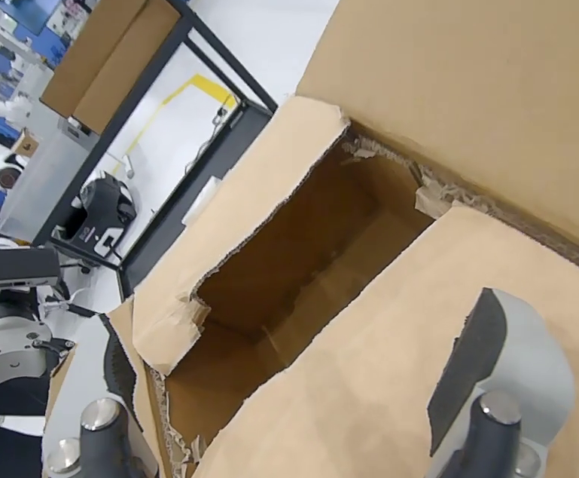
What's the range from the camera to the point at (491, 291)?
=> 9.3 centimetres
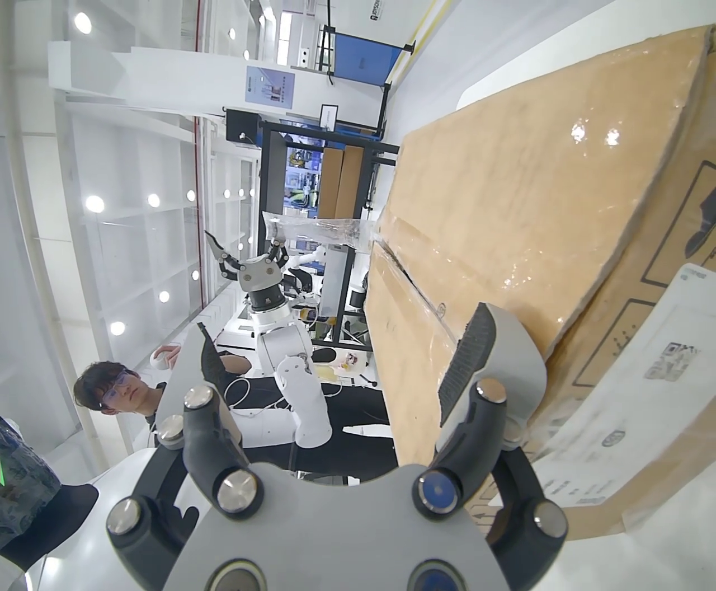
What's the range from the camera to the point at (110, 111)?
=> 350.7 centimetres
